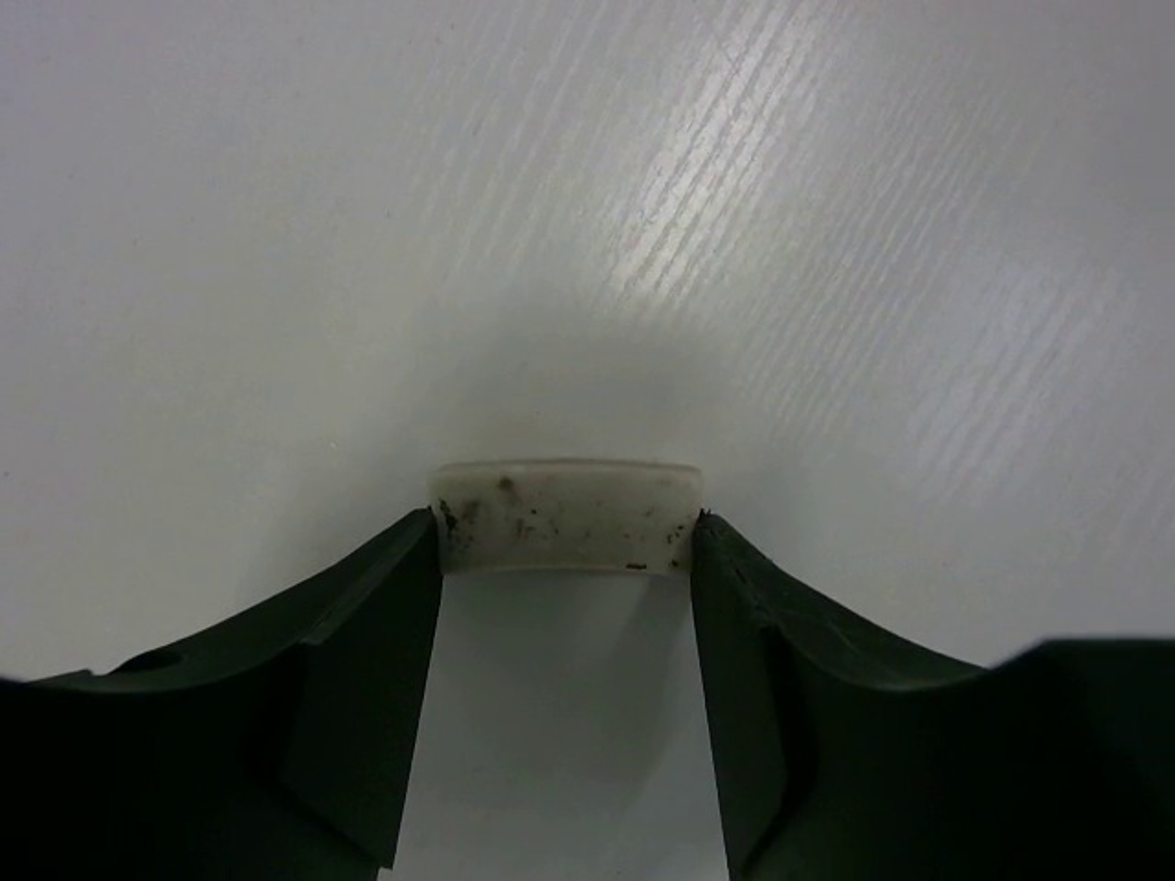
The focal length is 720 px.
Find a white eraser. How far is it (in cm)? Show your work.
Location: (573, 512)
Endpoints: (437, 515), (696, 518)
Size in pixels = √((696 − 437)² + (518 − 515)²) = 259 px
True size ≈ 5.0 cm
Depth = focal length × true size / size in pixels = 720 × 5.0 / 259 = 13.9 cm
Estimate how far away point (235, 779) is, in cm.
6.4
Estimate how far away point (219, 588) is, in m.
0.149
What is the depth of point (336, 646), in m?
0.088
